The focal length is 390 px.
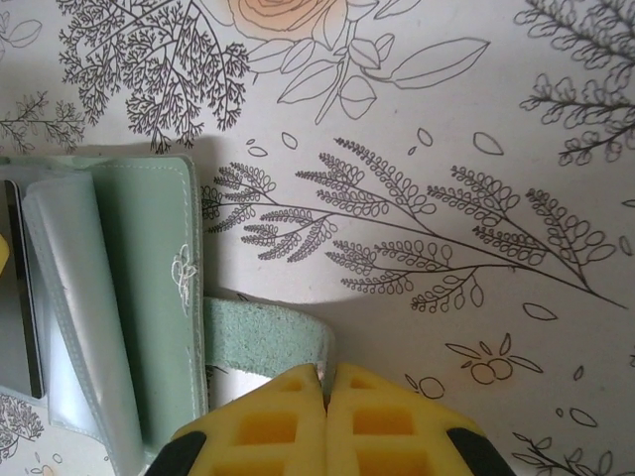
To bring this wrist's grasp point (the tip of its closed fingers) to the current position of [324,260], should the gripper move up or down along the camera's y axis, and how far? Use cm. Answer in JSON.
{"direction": "up", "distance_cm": 3.0}

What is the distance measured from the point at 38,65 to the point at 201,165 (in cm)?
8.5

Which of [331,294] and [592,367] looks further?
[331,294]

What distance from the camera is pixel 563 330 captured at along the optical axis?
3.12 inches

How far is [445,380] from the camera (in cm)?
9.1

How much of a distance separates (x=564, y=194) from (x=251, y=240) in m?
0.076

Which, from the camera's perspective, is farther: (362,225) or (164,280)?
(164,280)

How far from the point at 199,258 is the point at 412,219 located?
6.0 cm

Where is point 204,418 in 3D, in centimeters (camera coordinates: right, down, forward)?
(-2.0, 3.2, 6.7)

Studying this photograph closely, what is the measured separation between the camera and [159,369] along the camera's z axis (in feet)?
0.405

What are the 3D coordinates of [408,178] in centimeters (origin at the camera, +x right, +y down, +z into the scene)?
(2.0, -1.3, 8.9)

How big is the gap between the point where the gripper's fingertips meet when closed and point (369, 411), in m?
0.024

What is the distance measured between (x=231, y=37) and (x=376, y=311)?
3.25 inches

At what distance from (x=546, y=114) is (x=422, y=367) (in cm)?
6.2

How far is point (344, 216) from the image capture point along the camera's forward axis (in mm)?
97

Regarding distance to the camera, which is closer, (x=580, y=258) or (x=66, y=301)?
(x=580, y=258)

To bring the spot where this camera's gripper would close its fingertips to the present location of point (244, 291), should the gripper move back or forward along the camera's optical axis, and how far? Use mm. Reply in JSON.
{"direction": "forward", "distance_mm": 20}

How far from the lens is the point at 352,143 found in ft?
0.307

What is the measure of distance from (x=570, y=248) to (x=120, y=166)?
0.119 metres

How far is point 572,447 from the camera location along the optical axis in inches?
3.20

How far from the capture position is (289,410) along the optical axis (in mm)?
70

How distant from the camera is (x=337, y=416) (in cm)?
6.8

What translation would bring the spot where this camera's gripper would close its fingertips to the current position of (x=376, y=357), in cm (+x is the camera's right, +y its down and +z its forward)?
(1.3, -0.5, 0.5)

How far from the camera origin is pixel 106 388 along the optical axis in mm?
115

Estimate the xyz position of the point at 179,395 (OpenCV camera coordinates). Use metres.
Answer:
(-0.045, 0.050, 0.122)
